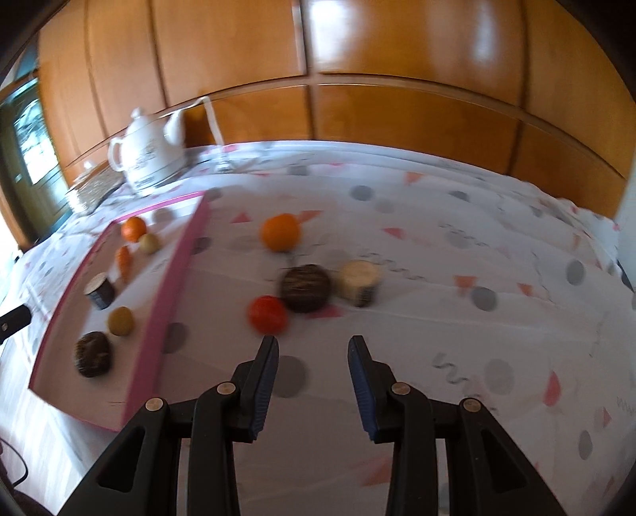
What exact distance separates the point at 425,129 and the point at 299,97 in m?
0.236

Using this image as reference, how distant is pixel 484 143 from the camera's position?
307 millimetres

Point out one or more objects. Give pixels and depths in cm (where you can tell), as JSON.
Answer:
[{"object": "dark brown fruit", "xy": [92, 353]}, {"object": "pale stump", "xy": [358, 283], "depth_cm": 18.4}, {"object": "dark round fruit", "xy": [305, 288], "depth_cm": 18.6}, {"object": "small red fruit", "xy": [267, 314], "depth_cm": 17.1}, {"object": "pink-rimmed tray", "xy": [167, 306], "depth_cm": 18.5}]

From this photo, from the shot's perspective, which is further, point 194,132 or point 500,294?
point 194,132

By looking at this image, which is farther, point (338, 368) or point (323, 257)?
point (323, 257)

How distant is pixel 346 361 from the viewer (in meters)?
0.164

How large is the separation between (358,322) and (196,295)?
14.8 centimetres

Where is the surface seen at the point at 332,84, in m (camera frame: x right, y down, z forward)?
(0.035, -0.339, 0.333)

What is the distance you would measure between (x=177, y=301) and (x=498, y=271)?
0.330 metres

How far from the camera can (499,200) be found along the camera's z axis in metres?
0.256

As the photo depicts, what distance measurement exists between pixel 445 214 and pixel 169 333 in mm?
336

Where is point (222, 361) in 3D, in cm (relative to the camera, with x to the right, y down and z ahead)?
(-6.7, 6.3, 16.5)

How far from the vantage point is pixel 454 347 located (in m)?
0.162

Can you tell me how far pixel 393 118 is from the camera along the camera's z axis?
0.346 meters

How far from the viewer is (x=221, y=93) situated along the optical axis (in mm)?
387

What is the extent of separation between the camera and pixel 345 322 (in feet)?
0.613

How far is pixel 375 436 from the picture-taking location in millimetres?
61

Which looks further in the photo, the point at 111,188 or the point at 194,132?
the point at 111,188
